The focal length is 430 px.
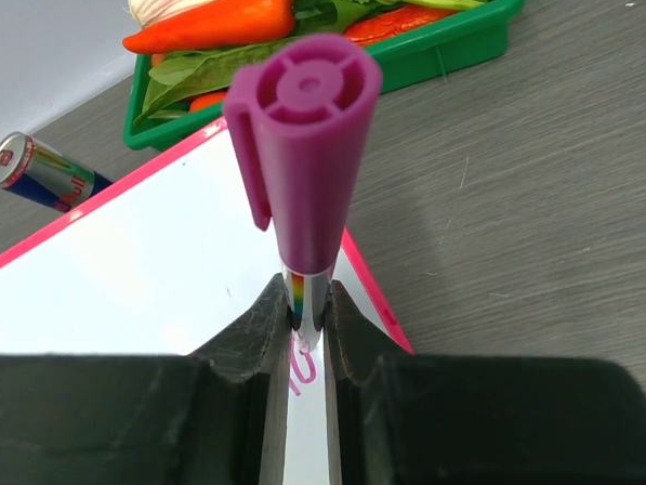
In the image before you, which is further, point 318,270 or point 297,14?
point 297,14

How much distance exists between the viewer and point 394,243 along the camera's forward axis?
32.1 centimetres

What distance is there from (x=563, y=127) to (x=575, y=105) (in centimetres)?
1.8

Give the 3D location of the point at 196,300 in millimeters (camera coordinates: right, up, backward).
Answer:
(-59, -27, -195)

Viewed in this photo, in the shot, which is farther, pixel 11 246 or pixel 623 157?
pixel 11 246

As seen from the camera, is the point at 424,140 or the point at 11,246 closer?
the point at 424,140

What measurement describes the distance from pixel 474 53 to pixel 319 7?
5.05 inches

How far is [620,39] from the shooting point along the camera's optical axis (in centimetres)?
29.8

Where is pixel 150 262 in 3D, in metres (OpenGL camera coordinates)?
(-0.080, -0.009, -0.194)

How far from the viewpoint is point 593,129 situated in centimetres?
28.7

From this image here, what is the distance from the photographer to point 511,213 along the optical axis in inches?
11.50

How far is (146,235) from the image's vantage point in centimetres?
19.3

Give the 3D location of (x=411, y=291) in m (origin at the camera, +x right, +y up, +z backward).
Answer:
(0.063, -0.035, -0.304)

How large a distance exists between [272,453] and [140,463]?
0.05m

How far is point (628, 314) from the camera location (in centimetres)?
24.6

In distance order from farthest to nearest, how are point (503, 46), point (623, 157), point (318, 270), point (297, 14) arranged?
point (297, 14) → point (503, 46) → point (623, 157) → point (318, 270)

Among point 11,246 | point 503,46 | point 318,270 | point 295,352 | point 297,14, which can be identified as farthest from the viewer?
point 11,246

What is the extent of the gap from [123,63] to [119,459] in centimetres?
66.3

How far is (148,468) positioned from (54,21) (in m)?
0.65

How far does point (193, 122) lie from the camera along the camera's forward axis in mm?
379

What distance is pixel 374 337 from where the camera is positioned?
0.09m

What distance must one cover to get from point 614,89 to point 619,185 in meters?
0.07

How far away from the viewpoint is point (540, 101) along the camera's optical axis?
0.31 metres
